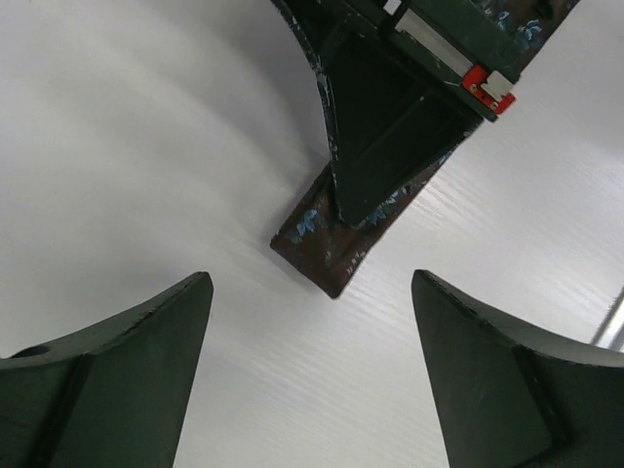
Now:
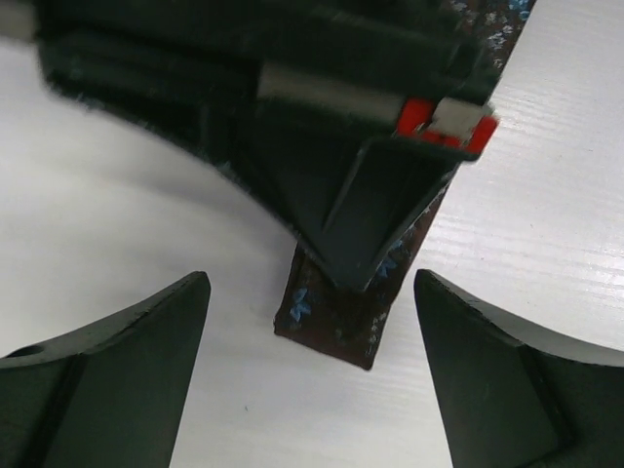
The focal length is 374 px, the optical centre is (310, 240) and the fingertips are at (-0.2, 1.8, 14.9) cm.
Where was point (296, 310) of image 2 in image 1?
[302, 226]
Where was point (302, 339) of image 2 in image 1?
[294, 254]
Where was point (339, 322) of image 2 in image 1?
[331, 246]
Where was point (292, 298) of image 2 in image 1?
[302, 215]
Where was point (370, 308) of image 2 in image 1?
[357, 243]
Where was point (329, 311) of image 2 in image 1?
[326, 235]
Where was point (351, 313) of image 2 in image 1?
[342, 243]
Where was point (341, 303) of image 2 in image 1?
[337, 232]
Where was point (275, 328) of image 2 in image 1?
[278, 237]
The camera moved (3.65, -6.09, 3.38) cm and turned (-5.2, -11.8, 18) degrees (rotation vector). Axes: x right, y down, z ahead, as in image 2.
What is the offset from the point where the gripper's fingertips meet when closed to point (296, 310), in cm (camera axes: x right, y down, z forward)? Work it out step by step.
Same point in image 1: (302, 226)
Lens distortion: small
Corrected for the turn = (302, 226) rotated by (5.2, 11.8, -18) degrees = (369, 183)
Parallax in y = 183 - 310 = -127 px
Pixels from centre = 183 - 240 = -57 px
Depth = (focal length · move down - pixels from centre · move ahead) / parallax = (374 · (-6.09) - (-57) · 3.38) / (-127) = (-2277.66 - (-192.66)) / (-127) = -2085 / (-127) = 16.4 cm
Right of the camera = (x - centre x) · depth / focal length = (296 - 310) · 16.4 / 374 = -0.6 cm
Down from the camera = (y - centre y) · depth / focal length = (310 - 240) · 16.4 / 374 = 3.1 cm
Offset = (right, down, depth) - fingertips = (-0.6, 3.1, 16.4) - (-0.2, 1.8, 14.9) = (-0.4, 1.3, 1.5) cm
Between the fingers? no
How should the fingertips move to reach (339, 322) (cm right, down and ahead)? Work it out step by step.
Same point in image 1: (331, 246)
Lens distortion: small
Corrected for the turn = (331, 246) rotated by (5.2, 11.8, -18) degrees = (405, 193)
Parallax in y = 193 - 322 = -129 px
Pixels from centre = 193 - 240 = -47 px
Depth = (focal length · move down - pixels from centre · move ahead) / parallax = (374 · (-6.09) - (-47) · 3.38) / (-129) = (-2277.66 - (-158.86)) / (-129) = -2118.8 / (-129) = 16.4 cm
Right of the camera = (x - centre x) · depth / focal length = (339 - 310) · 16.4 / 374 = 1.3 cm
Down from the camera = (y - centre y) · depth / focal length = (322 - 240) · 16.4 / 374 = 3.6 cm
Offset = (right, down, depth) - fingertips = (1.3, 3.6, 16.4) - (-0.2, 1.8, 14.9) = (1.5, 1.8, 1.5) cm
Between the fingers? no
